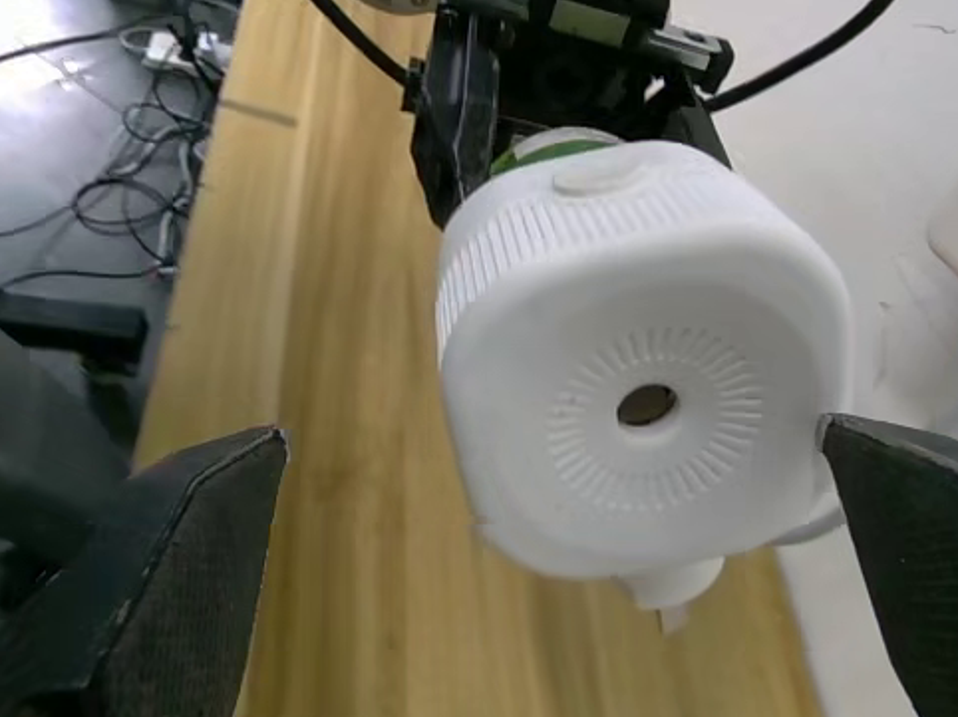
how wide would u say the white mosquito repellent heater is
Tell me briefly.
=> For the white mosquito repellent heater, the width is 0.062 m.
